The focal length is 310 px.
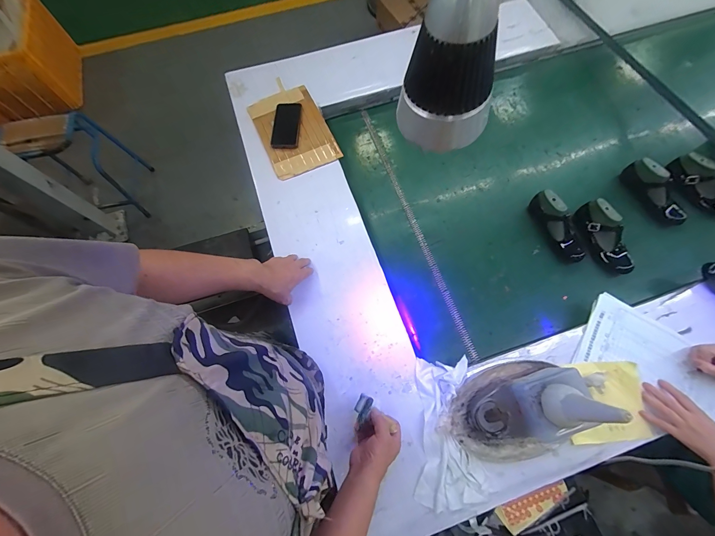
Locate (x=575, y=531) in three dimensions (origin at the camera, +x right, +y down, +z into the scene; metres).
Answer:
(0.491, 0.595, 0.701)

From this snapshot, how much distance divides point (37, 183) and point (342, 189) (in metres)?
1.60

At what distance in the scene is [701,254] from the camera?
0.83 meters

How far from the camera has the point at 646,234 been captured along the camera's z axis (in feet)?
2.87

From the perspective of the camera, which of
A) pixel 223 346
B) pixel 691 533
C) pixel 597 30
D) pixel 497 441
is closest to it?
pixel 223 346

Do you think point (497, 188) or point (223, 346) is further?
point (497, 188)

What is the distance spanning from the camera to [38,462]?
0.15 meters

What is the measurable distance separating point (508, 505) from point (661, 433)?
0.35 metres

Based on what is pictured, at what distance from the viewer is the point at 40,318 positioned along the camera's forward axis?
0.20 m

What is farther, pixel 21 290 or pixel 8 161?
pixel 8 161

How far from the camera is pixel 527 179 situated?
94.2 centimetres

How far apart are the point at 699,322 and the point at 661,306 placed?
0.272 feet

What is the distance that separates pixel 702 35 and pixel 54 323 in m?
1.87

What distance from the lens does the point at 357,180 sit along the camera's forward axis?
98.6 cm

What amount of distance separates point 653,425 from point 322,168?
0.99m

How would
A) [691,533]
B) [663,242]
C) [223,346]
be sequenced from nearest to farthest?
[223,346] < [663,242] < [691,533]

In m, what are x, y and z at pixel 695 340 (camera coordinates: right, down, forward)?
(0.779, 0.167, 0.716)

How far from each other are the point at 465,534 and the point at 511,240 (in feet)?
2.36

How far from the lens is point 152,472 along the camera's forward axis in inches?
7.04

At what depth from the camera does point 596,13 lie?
108.1cm

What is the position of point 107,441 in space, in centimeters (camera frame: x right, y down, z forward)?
(-13.5, 9.3, 16.8)

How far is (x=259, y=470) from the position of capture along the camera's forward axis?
25.7 cm

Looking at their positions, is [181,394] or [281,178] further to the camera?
[281,178]
